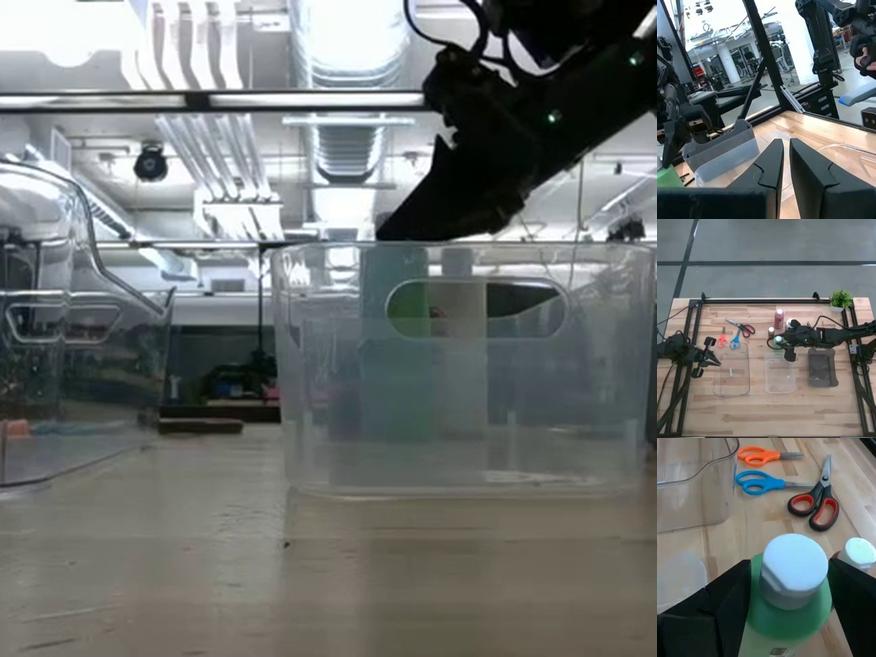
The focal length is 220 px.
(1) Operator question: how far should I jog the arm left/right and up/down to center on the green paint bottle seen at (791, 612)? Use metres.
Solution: 0.003 metres to the left; 0.012 metres down
